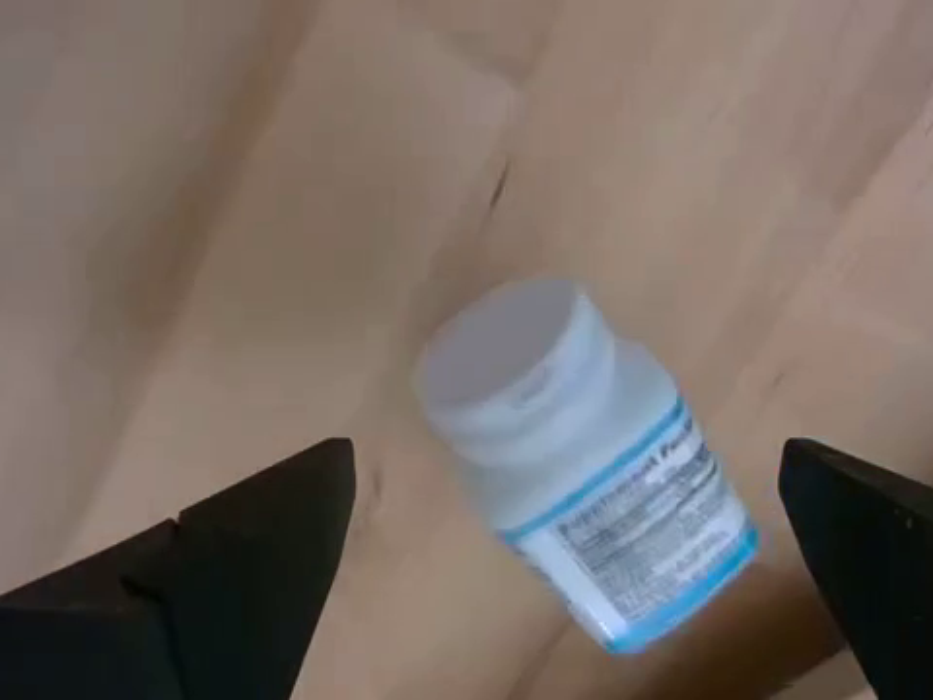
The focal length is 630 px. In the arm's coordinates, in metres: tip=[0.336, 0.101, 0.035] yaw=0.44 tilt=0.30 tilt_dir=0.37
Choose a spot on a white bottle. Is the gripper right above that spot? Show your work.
White bottle: pixel (552, 405)
Where the gripper would land: (578, 461)
Offset right in the picture ≈ -0.001 m
Offset up in the picture ≈ 0.006 m
Picture right, in the arm's axes = (cos(yaw), sin(yaw)) = (cos(0.44), sin(0.44)) = (0.905, 0.426)
Picture up, in the arm's axes = (-sin(yaw), cos(yaw)) = (-0.426, 0.905)
Move = offset right × picture right + offset up × picture up = -0.001 × (0.905, 0.426) + 0.006 × (-0.426, 0.905) = (-0.003, 0.005) m
Goal = tip + move = (0.336, 0.101) + (-0.003, 0.005) = (0.333, 0.106) m
Distance to move = √((-0.003)² + 0.005²) = 0.006 m
Lined up (within 0.02 m)? 0.006 < 0.02, so yes
